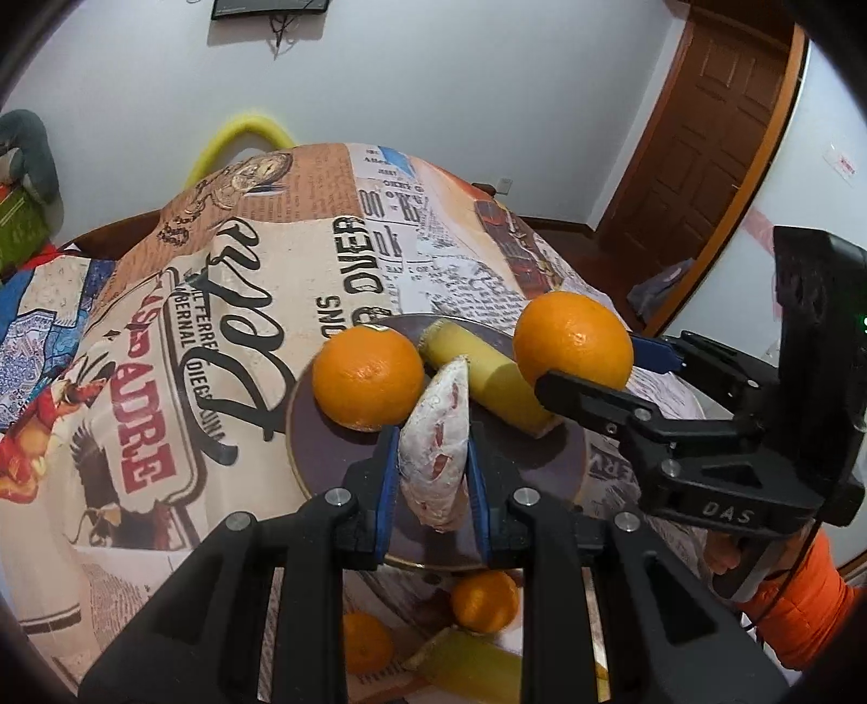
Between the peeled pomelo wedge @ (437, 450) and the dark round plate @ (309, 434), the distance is 11 centimeters.
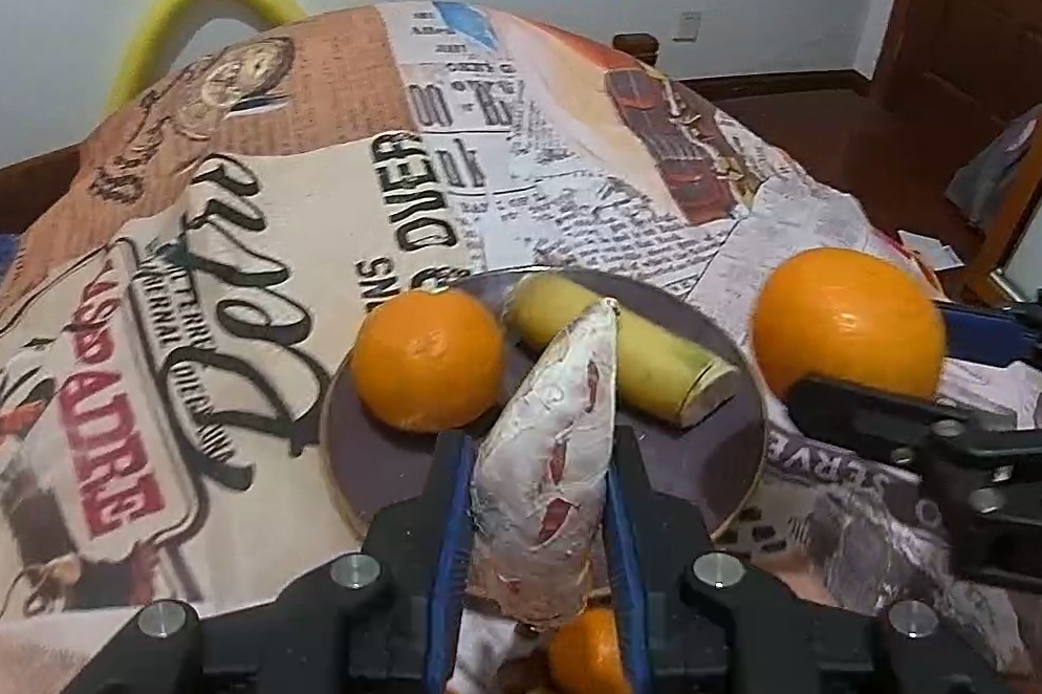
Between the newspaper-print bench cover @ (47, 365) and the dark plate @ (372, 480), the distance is 22 centimeters.
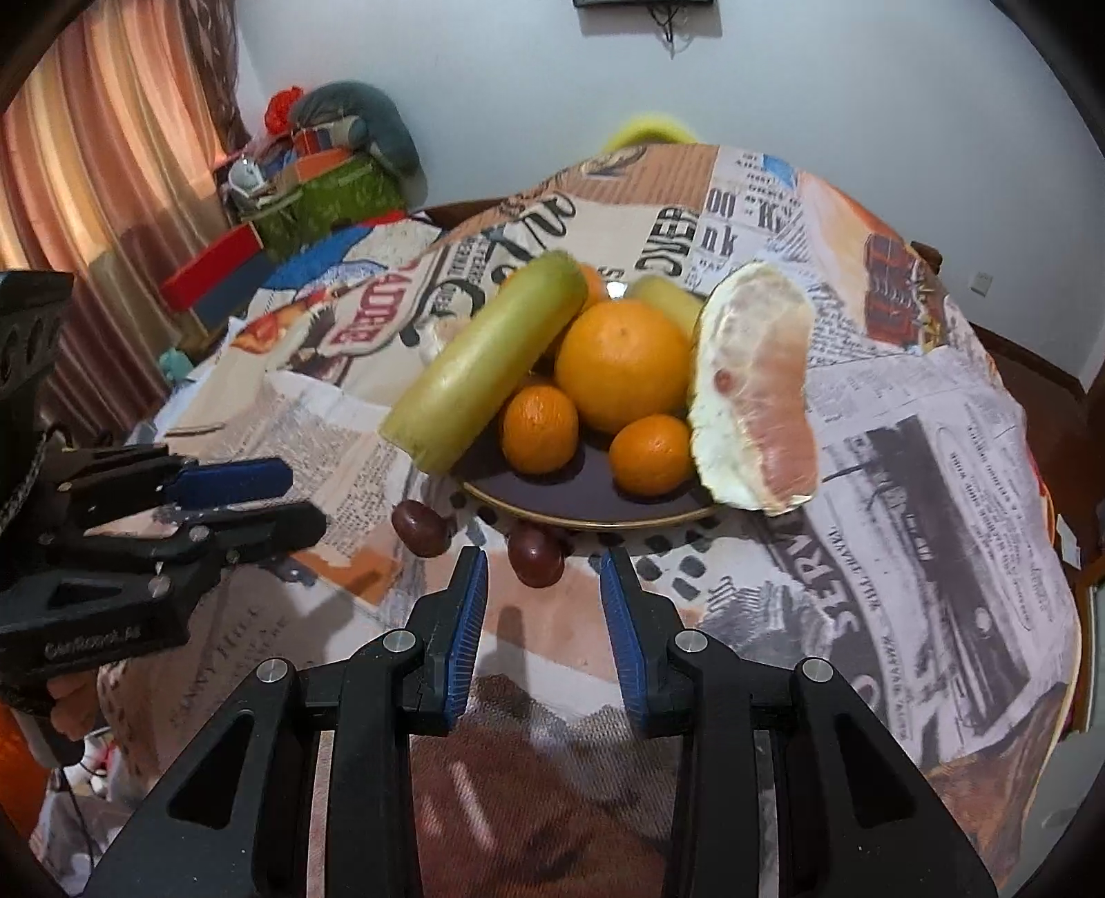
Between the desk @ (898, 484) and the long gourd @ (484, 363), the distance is 20 centimeters.
